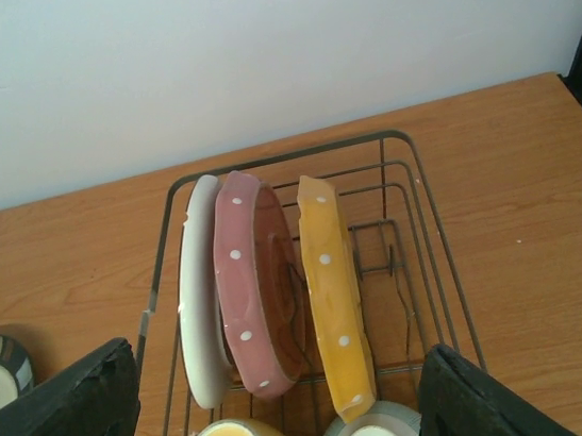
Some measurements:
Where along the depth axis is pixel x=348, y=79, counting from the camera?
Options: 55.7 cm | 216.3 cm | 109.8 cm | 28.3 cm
55.7 cm
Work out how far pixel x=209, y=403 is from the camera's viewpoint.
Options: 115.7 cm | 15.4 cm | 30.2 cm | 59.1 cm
30.2 cm
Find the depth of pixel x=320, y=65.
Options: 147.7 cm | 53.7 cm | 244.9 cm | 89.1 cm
53.7 cm
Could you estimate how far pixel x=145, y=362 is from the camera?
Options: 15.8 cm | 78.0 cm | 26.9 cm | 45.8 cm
45.8 cm
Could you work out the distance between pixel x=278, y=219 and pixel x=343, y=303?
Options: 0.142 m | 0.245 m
0.142 m
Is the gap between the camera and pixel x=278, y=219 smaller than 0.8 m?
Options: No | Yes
Yes
